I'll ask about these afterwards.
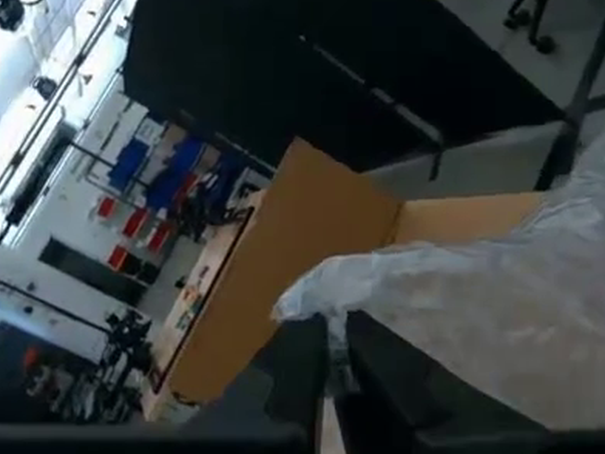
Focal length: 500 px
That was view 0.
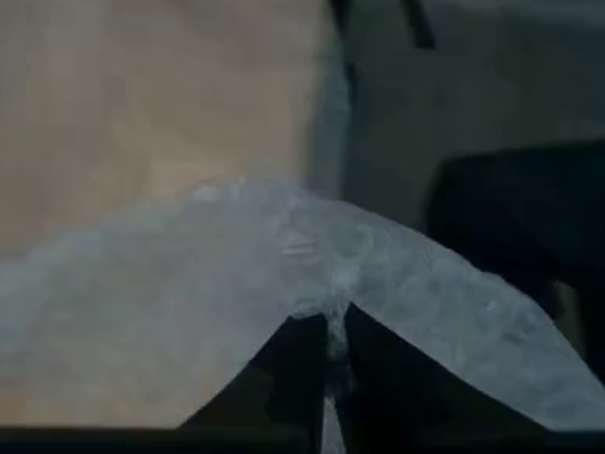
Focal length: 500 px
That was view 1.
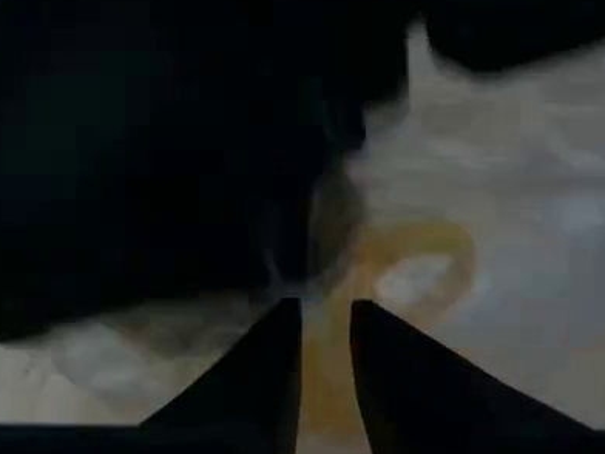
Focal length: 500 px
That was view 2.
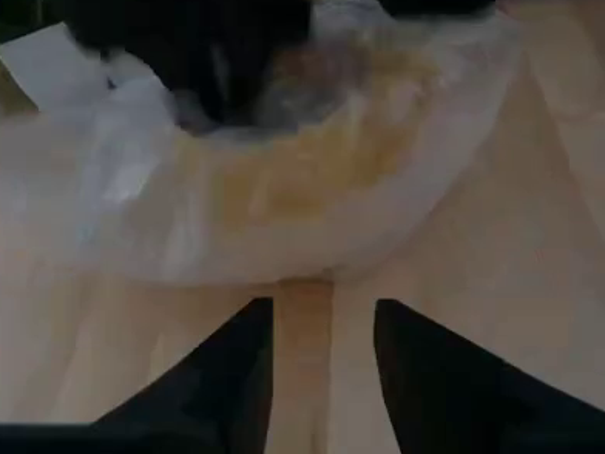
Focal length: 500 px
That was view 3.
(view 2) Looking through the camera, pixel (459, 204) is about 0.27 m away.
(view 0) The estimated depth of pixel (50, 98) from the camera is 4.62 m.
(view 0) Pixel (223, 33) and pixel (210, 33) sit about 0.08 m from each other.
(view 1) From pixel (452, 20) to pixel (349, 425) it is 1.59 m.
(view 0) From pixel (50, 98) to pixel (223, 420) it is 5.30 m.
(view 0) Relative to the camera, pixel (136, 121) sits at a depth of 4.52 m.
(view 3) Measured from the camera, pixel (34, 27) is 0.34 m away.
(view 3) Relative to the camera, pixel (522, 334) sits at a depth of 0.22 m.
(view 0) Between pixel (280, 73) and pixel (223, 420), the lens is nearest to pixel (223, 420).
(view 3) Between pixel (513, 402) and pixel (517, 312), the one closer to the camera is pixel (513, 402).
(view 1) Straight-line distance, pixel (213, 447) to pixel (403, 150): 1.31 m.
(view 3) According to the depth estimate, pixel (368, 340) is 0.23 m from the camera.
